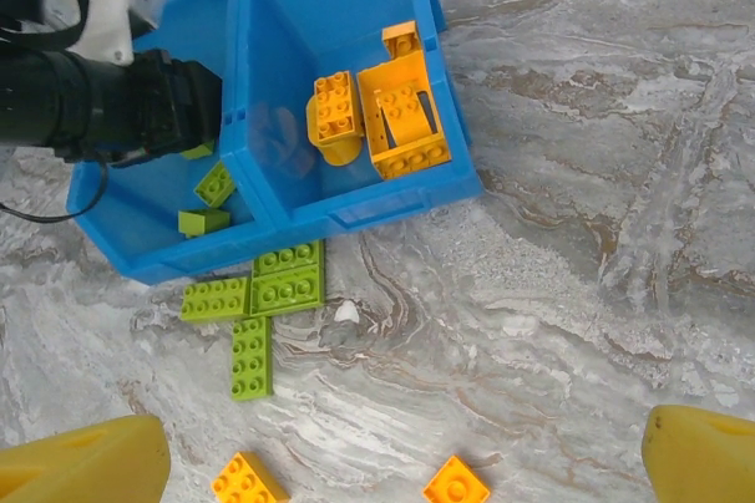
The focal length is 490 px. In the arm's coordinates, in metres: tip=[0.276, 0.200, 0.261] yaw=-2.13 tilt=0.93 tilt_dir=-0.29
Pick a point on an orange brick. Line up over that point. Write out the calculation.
Orange brick: pixel (249, 492)
Where the gripper would land: (543, 462)
Gap right in the picture ~ -0.198 m
Gap up in the picture ~ -0.014 m
Picture right, in the arm's axes = (cos(yaw), sin(yaw)) = (cos(-2.13), sin(-2.13)) = (-0.531, -0.848)
Picture up, in the arm's axes = (-sin(yaw), cos(yaw)) = (0.848, -0.531)
Move = gap right * picture right + gap up * picture up = -0.198 * (-0.531, -0.848) + (-0.014) * (0.848, -0.531) = (0.093, 0.175) m
New position = tip + move = (0.276, 0.200) + (0.093, 0.175) = (0.369, 0.375) m
Distance to move = sqrt(0.093**2 + 0.175**2) = 0.198 m
Lined up already (within 0.02 m)? 0.198 >= 0.02, so no
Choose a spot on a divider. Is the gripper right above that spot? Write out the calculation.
Divider: pixel (241, 87)
Where the gripper would land: (543, 462)
Gap right in the picture ~ -0.164 m
Gap up in the picture ~ 0.252 m
Picture right, in the arm's axes = (cos(yaw), sin(yaw)) = (cos(-2.13), sin(-2.13)) = (-0.531, -0.848)
Picture up, in the arm's axes = (-sin(yaw), cos(yaw)) = (0.848, -0.531)
Move = gap right * picture right + gap up * picture up = -0.164 * (-0.531, -0.848) + 0.252 * (0.848, -0.531) = (0.301, 0.005) m
New position = tip + move = (0.276, 0.200) + (0.301, 0.005) = (0.577, 0.205) m
Distance to move = sqrt(0.301**2 + 0.005**2) = 0.301 m
Lined up (within 0.02 m)? 0.301 >= 0.02, so no
